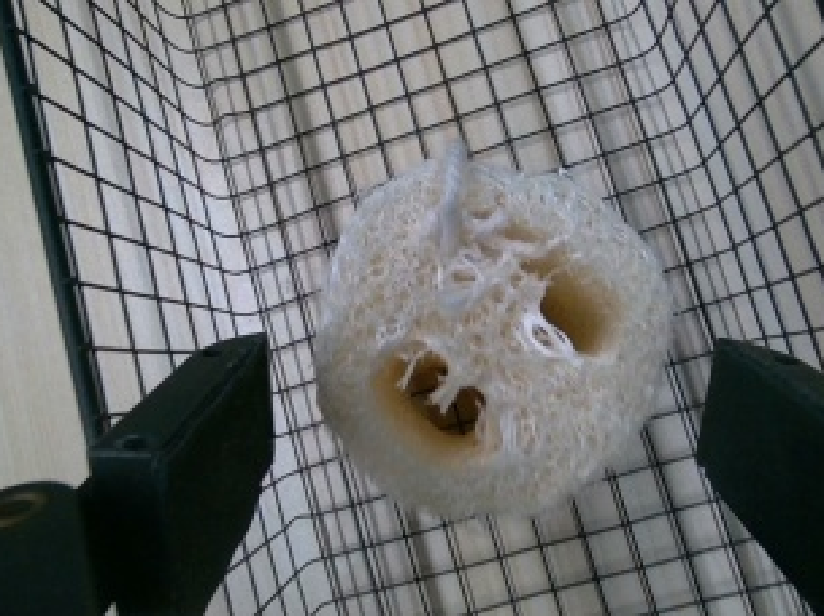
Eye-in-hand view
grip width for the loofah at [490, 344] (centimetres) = 5.8
